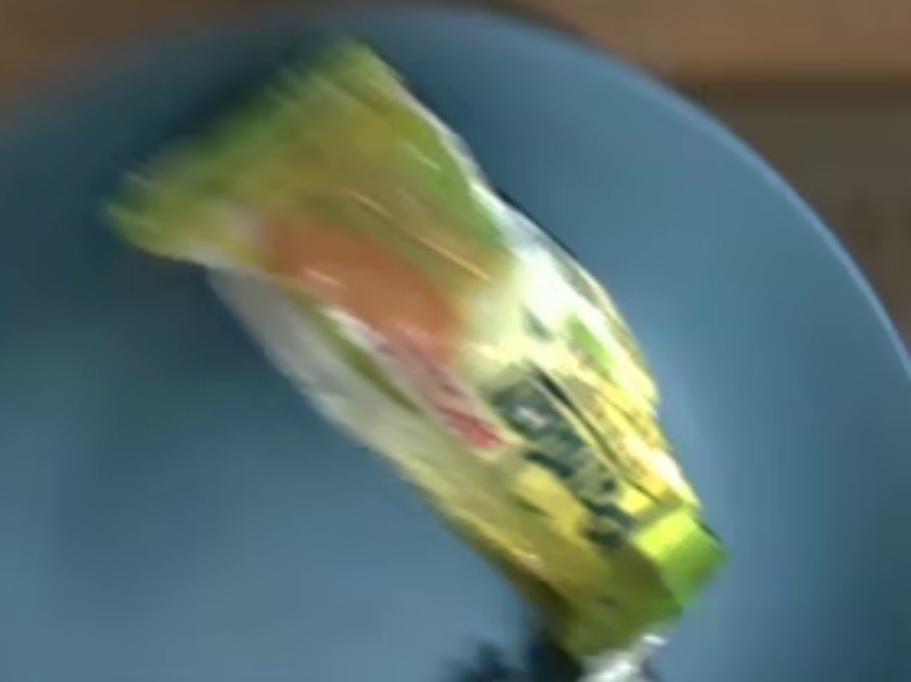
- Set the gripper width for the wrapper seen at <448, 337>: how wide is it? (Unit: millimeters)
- 53 millimeters.
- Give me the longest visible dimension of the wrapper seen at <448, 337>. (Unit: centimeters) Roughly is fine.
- 13 centimeters.
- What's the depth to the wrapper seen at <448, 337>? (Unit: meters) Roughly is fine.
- 0.21 meters.
